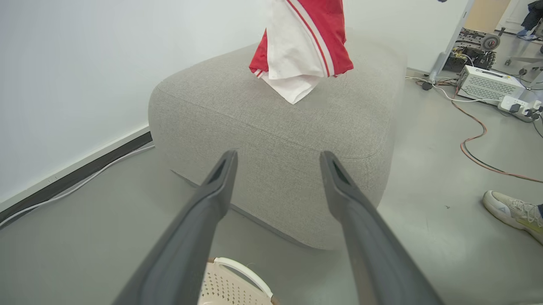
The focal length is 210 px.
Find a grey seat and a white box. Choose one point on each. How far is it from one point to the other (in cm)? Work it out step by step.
Grey seat: pixel (271, 127), depth ≈ 35.4 cm
White box: pixel (488, 82), depth ≈ 122.5 cm
Gap across the image ≈ 140.9 cm
Depth gap = 122.5 − 35.4 = 87.1 cm
Straight-line distance = √(gap across the image² + depth gap²) = √(140.9² + 87.1²) = 165.6 cm
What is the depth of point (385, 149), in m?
0.356
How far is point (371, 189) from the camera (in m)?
0.332
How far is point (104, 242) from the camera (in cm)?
48.4
